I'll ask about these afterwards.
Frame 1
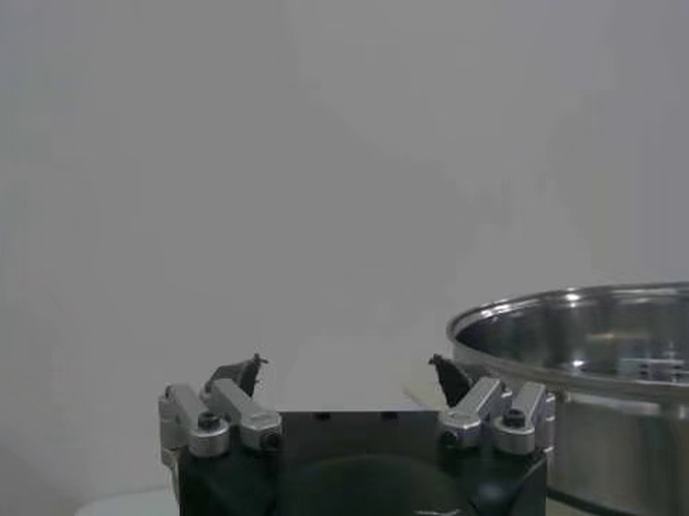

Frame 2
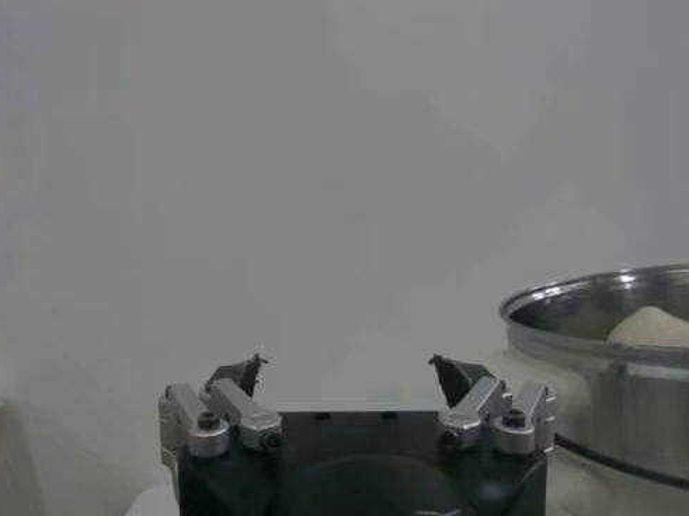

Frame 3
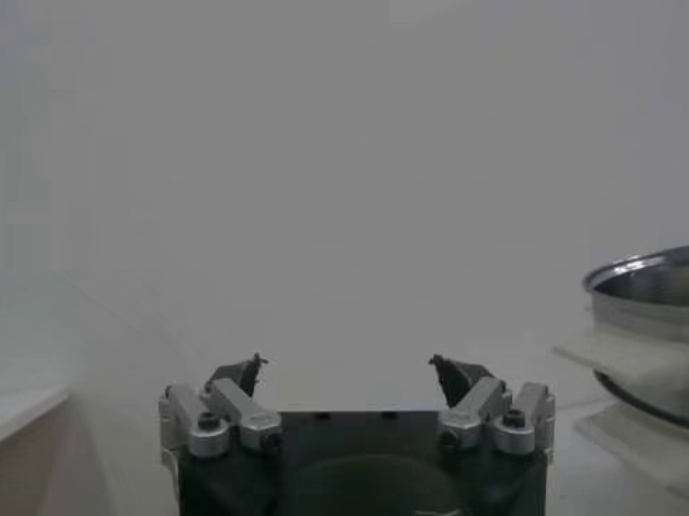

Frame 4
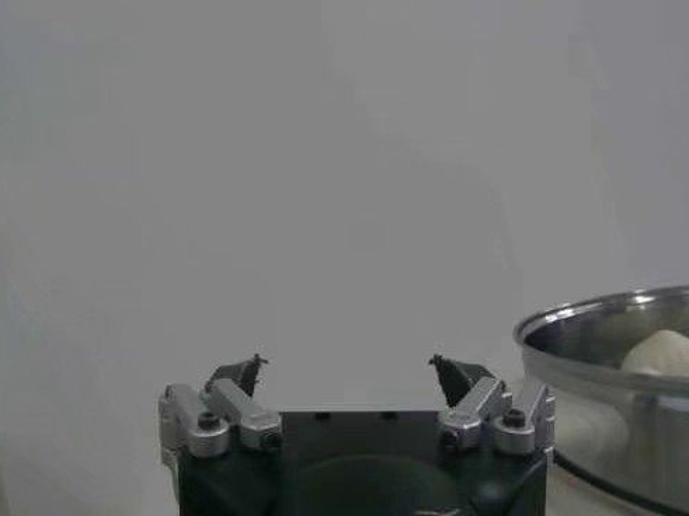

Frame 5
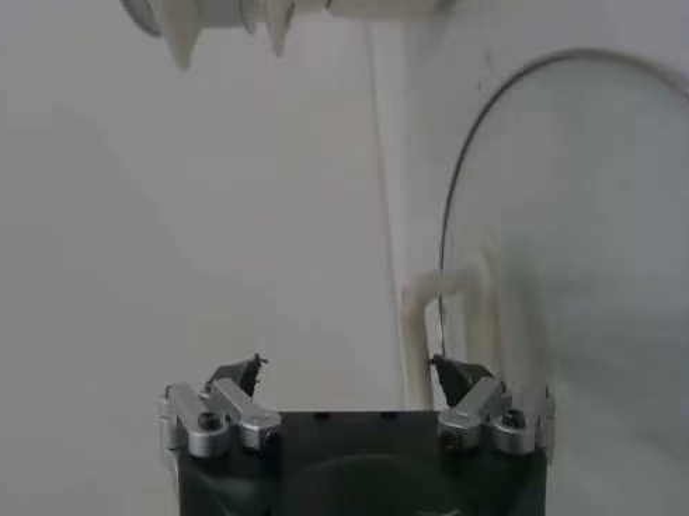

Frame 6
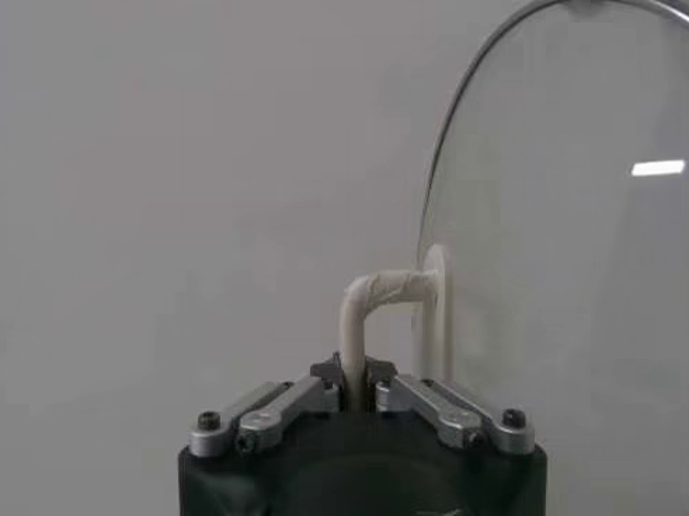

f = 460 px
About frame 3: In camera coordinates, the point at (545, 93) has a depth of 597 millimetres.
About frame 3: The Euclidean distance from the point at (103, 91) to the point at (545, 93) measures 565 millimetres.
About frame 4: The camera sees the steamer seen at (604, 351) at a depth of 412 millimetres.
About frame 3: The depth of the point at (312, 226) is 609 millimetres.
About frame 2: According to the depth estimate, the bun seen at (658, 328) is 392 millimetres from the camera.
